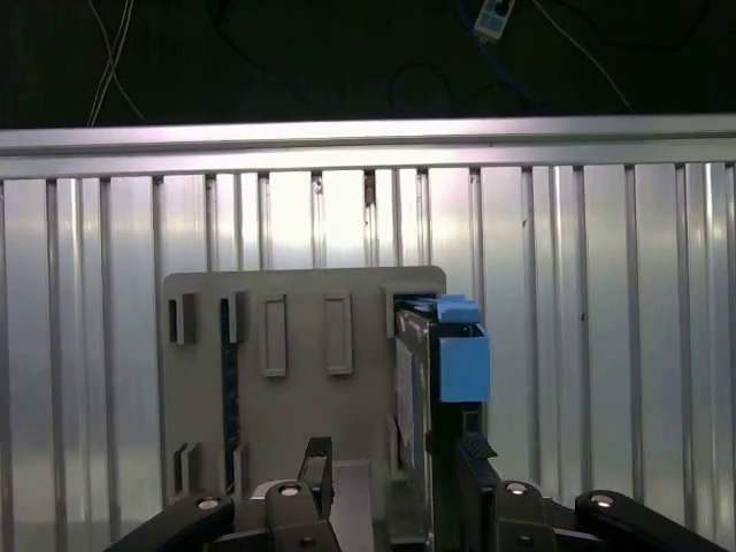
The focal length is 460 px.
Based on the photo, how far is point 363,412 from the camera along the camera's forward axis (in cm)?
33.3

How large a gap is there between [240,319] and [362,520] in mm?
154

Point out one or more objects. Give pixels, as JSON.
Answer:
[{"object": "disk", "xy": [408, 380]}]

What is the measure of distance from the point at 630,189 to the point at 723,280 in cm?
10.0

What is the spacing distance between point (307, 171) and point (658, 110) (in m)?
1.23

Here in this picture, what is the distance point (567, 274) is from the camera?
0.35 metres

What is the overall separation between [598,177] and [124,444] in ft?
1.35

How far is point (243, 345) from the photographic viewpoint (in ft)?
1.09

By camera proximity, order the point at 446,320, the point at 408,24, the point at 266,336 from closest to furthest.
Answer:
the point at 446,320, the point at 266,336, the point at 408,24

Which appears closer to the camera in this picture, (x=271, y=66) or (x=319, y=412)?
(x=319, y=412)

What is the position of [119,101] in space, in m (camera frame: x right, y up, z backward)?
(-0.637, 0.464, -1.169)

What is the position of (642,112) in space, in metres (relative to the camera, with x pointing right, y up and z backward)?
(0.729, 0.445, -1.188)

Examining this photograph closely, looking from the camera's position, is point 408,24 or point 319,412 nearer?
point 319,412

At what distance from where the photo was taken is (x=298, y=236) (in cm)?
34.4

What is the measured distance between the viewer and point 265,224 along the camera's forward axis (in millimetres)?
346

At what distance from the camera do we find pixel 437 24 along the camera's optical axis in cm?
117.2

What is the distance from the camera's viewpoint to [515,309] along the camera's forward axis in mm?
346

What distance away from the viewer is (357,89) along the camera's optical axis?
117.2cm
